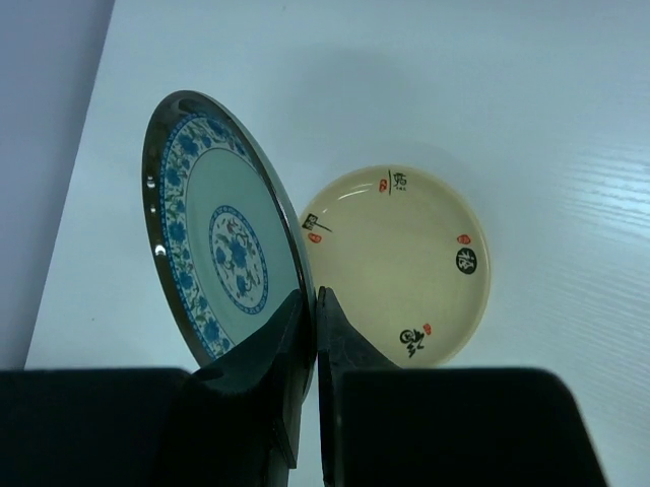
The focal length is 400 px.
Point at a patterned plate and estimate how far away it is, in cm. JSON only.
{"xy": [221, 222], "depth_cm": 19.5}
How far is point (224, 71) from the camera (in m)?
0.380
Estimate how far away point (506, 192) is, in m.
0.260
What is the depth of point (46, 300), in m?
0.490
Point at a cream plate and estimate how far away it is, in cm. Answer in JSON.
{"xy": [396, 242], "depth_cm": 28.3}
